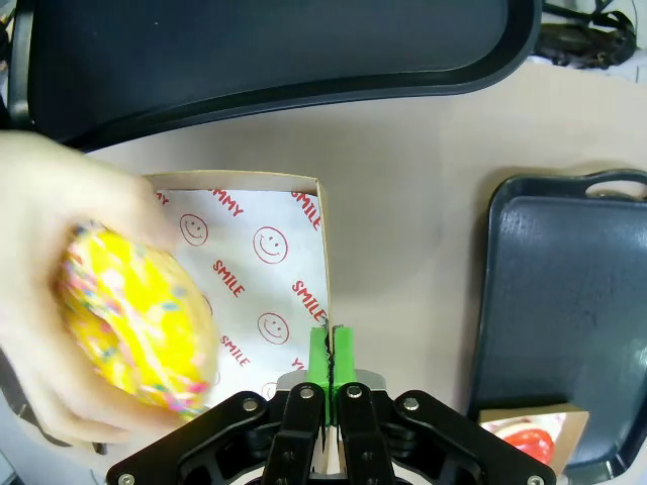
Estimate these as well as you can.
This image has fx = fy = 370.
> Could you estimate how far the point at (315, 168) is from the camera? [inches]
12.0in
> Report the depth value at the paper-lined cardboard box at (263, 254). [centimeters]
17.2cm
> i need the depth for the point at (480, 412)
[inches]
12.9in
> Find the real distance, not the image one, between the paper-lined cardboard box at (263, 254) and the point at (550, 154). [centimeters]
26.1cm
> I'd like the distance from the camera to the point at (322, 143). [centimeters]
30.0cm
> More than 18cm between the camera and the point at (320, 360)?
No
